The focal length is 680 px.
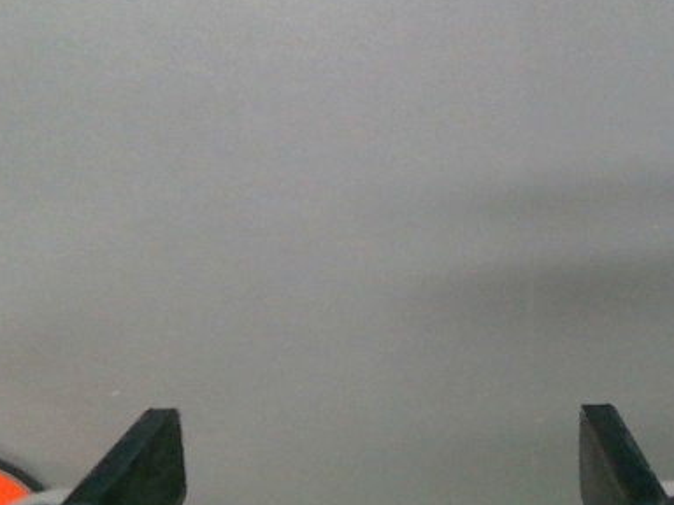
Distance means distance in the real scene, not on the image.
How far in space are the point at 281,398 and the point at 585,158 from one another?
34.2 cm

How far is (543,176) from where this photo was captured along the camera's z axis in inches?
21.43

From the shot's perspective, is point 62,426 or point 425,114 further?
point 62,426

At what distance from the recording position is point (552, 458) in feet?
2.051

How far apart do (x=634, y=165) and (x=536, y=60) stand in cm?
12.1

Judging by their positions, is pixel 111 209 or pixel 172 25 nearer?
pixel 172 25

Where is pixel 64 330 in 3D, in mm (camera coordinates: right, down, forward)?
(-238, 67, 643)

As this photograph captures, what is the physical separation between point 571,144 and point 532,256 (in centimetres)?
10.1

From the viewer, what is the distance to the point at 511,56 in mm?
518

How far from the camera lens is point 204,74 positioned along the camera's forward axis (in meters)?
0.554

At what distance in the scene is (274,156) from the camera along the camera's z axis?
1.865 ft

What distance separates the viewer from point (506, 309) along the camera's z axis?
1.918 ft

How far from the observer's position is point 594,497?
0.136 metres

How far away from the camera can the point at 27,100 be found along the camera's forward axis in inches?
22.84

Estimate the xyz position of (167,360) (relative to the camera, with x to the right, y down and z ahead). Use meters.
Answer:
(-0.148, 0.095, 0.640)

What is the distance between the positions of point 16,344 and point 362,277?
316mm

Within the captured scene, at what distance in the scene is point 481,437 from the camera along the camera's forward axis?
0.627 metres

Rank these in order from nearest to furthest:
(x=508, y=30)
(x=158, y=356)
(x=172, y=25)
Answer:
(x=508, y=30)
(x=172, y=25)
(x=158, y=356)

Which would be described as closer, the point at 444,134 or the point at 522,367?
the point at 444,134

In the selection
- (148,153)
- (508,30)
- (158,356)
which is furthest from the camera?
(158,356)

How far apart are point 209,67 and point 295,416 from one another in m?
0.317

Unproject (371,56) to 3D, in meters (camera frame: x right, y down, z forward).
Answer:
(0.027, -0.156, 0.532)

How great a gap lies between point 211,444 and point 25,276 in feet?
0.729
